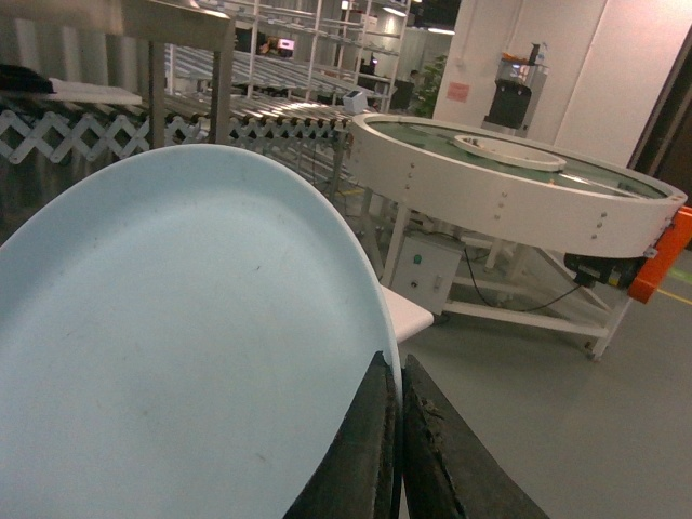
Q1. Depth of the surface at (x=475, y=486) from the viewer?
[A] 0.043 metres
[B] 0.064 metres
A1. [B] 0.064 metres

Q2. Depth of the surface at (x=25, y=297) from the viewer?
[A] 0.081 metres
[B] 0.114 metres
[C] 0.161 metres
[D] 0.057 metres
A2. [C] 0.161 metres

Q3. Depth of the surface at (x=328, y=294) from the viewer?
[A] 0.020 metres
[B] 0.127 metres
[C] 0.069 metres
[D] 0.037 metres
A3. [B] 0.127 metres

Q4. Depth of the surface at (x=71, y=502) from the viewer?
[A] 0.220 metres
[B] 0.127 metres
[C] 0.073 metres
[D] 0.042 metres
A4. [B] 0.127 metres

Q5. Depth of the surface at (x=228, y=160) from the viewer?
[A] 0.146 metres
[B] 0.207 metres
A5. [A] 0.146 metres

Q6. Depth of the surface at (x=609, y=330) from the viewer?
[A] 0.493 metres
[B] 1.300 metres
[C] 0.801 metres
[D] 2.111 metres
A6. [D] 2.111 metres

